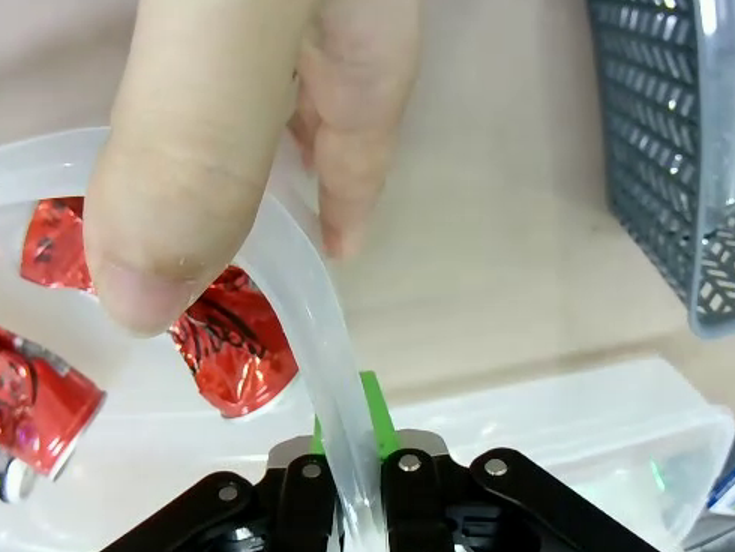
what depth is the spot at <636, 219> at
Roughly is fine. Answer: Approx. 31 cm.
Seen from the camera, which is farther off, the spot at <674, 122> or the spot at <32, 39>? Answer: The spot at <32, 39>.
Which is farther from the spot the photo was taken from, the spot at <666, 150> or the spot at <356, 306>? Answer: The spot at <356, 306>.
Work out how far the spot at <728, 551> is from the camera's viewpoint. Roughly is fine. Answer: Approx. 228 cm.
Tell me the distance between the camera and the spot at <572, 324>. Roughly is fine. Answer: Approx. 40 cm.
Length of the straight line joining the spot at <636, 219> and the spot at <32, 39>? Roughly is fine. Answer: Approx. 39 cm.
